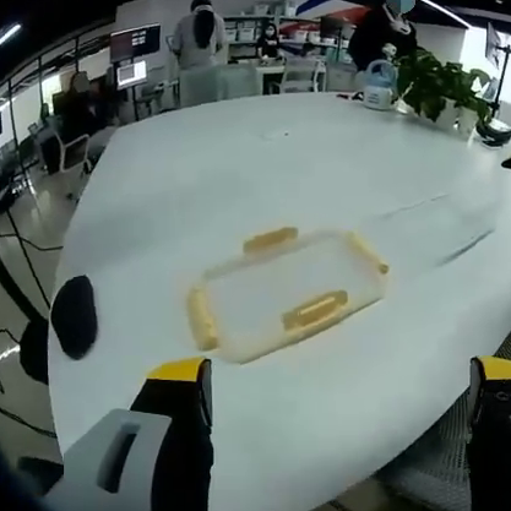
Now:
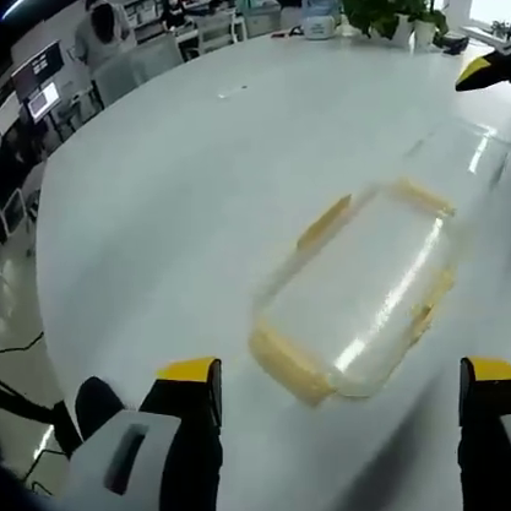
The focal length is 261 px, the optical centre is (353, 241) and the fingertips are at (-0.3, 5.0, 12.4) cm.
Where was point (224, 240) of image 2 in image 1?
[209, 234]
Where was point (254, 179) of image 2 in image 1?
[252, 202]
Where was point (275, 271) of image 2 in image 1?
[227, 263]
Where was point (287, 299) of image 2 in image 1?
[225, 283]
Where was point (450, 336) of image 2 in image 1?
[322, 353]
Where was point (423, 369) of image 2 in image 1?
[287, 366]
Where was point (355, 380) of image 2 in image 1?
[237, 350]
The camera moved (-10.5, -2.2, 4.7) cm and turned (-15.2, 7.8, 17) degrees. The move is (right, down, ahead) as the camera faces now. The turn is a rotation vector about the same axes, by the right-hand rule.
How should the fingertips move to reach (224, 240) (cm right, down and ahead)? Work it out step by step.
Same point in image 1: (209, 234)
Lens distortion: too large to triangulate
Estimated depth ≈ 21.4 cm
Right of the camera ≈ -11.5 cm
Down from the camera ≈ 0.0 cm
From the fingertips = (right, down, depth) - fingertips = (-11.5, 0.0, 21.4) - (-0.3, 5.0, 12.4) = (-11.2, -5.0, 9.0) cm
Between the fingers? no
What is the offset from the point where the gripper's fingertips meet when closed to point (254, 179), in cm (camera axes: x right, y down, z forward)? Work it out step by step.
Same point in image 1: (252, 202)
Lens distortion: small
With the camera's turn undone = (252, 202) rotated by (15.2, -7.8, -17) degrees = (181, 165)
Shift in x = 181 - 254 = -73 px
Pixels from centre = 181 - 353 = -172 px
Depth = (focal length × move right - pixels from centre × move ahead) / shift = (261 × (-10.5) - (-172) × 4.7) / (-73) = (-2740.5 - (-808.4)) / (-73) = -1932.1 / (-73) = 26.5 cm
Right of the camera ≈ -10.8 cm
Down from the camera ≈ -6.7 cm
From the fingertips = (right, down, depth) - fingertips = (-10.8, -6.7, 26.5) - (-0.3, 5.0, 12.4) = (-10.5, -11.7, 14.1) cm
Between the fingers? no
